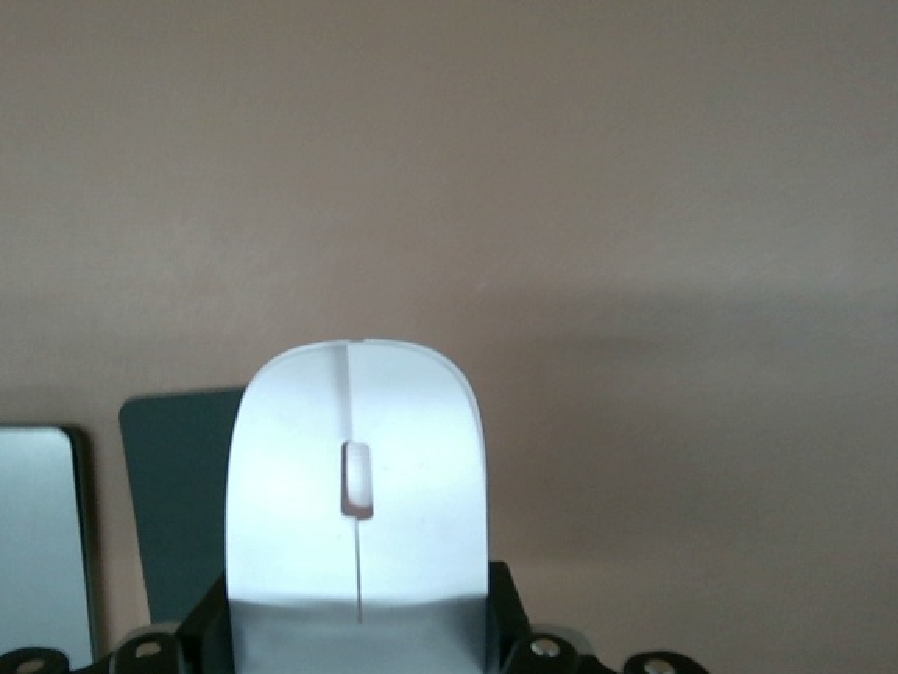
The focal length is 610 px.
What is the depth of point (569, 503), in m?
0.315
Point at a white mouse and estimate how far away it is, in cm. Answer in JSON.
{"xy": [359, 554], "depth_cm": 13.7}
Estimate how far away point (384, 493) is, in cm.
13.6
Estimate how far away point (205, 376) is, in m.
0.311
